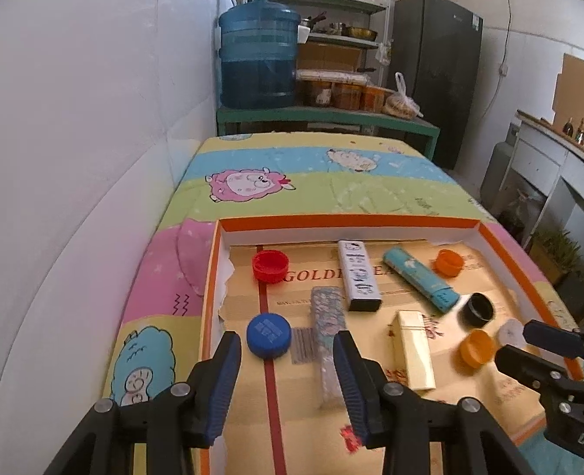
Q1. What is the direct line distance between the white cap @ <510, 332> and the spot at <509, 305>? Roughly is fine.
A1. Best guess: 2 inches.

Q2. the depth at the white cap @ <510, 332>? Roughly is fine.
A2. Close to 6 inches.

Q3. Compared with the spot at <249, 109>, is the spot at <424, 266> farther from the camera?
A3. no

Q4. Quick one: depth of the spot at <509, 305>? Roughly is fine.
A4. 8 inches or so.

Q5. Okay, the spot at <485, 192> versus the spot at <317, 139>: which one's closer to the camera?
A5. Going with the spot at <317, 139>.

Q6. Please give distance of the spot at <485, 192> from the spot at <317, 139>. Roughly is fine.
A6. Around 60 inches.

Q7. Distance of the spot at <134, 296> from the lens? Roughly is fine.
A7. Maybe 8 inches.

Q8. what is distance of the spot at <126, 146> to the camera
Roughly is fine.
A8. The depth is 9 inches.

